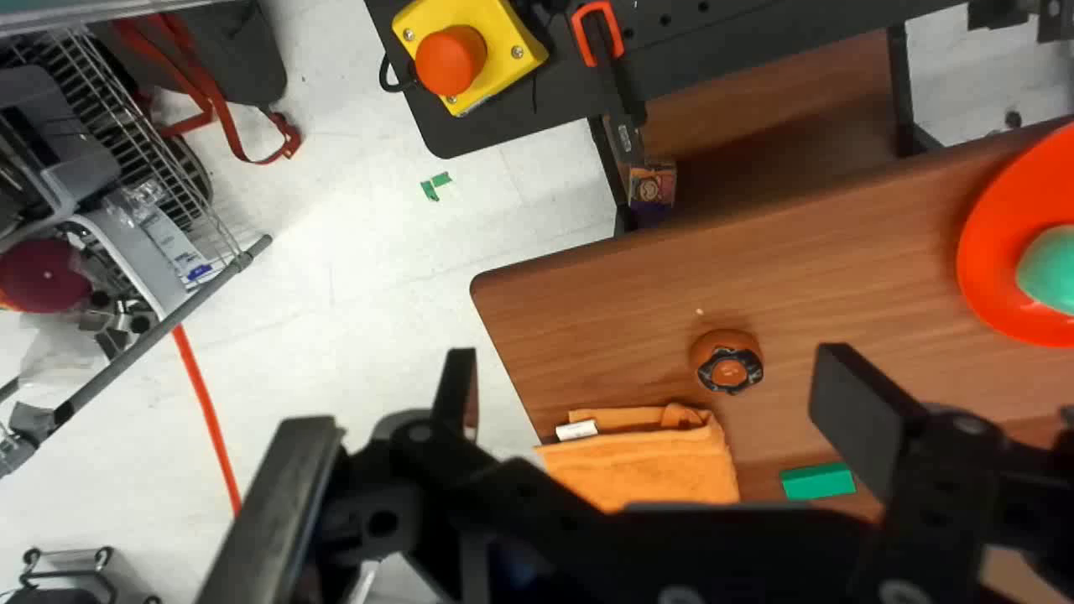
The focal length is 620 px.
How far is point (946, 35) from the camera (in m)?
1.064
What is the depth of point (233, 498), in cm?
220.0
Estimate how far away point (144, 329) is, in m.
1.371
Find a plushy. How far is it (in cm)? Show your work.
Location: (1050, 268)
Opposite edges: (1045, 232), (1045, 305)
Size in pixels = 305 - 232 = 73 px
Actual size ≈ 5.2 cm
Depth = focal length * actual size / size in pixels = 620 * 5.2 / 73 = 44.2 cm
